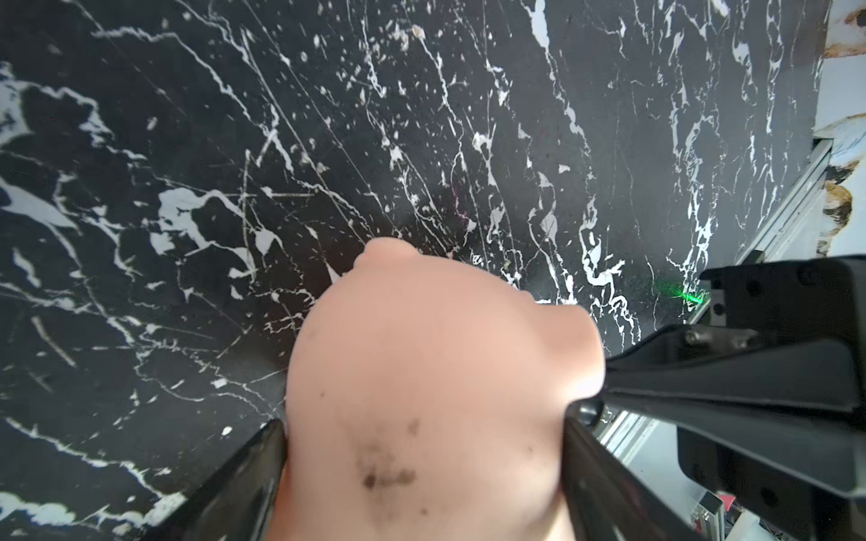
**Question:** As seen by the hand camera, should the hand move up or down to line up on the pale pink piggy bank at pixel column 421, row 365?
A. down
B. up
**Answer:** B

